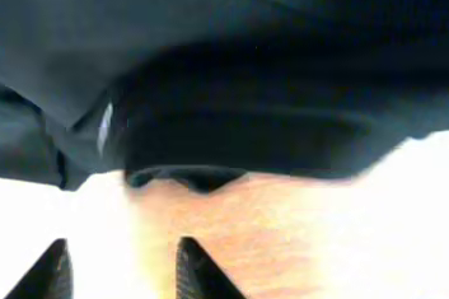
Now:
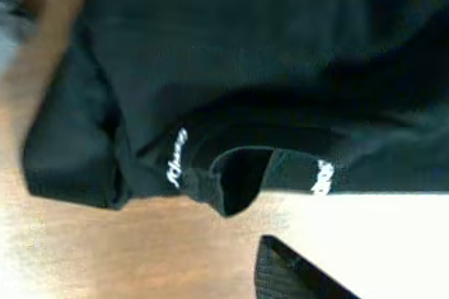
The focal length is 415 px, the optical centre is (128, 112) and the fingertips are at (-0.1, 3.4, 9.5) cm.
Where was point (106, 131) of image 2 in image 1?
[21, 103]
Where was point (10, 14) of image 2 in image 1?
out of view
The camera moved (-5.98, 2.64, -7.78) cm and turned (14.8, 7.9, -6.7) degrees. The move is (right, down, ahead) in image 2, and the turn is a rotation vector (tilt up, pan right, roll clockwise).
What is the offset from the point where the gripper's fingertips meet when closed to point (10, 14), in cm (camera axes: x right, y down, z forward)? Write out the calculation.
In image 1: out of view, so can't triangulate
Depth by eye ≈ 23.4 cm
Right of the camera = (x - centre x) × depth / focal length = (10 - 128) × 23.4 / 415 = -6.7 cm
Down from the camera = (y - centre y) × depth / focal length = (14 - 112) × 23.4 / 415 = -5.5 cm
Offset = (right, down, depth) - fingertips = (-6.7, -5.5, 23.4) - (-0.1, 3.4, 9.5) = (-6.6, -8.9, 13.9) cm
Would closing now pinch that exact spot? no
